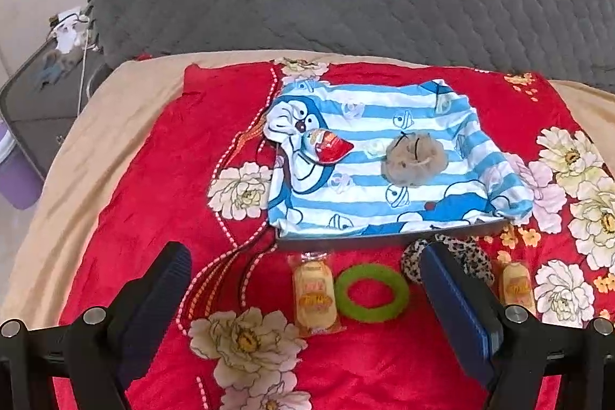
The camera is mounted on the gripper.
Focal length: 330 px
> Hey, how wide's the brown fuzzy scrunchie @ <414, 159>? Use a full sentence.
The brown fuzzy scrunchie @ <414, 159> measures 9.0 centimetres across.
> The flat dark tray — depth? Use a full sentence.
Measured from the camera, the flat dark tray is 37.5 centimetres away.
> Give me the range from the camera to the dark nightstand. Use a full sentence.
Relative to the camera, the dark nightstand sits at a depth of 70.3 centimetres.
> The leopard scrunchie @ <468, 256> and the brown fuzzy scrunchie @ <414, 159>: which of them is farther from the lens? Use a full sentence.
Of the leopard scrunchie @ <468, 256> and the brown fuzzy scrunchie @ <414, 159>, the more distant from the viewpoint is the brown fuzzy scrunchie.
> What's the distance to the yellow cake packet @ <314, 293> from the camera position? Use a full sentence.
The photo places the yellow cake packet @ <314, 293> at a depth of 33.1 centimetres.
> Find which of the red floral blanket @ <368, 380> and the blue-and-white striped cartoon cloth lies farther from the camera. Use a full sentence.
Checking the red floral blanket against the blue-and-white striped cartoon cloth, the farther from the camera turns out to be the blue-and-white striped cartoon cloth.
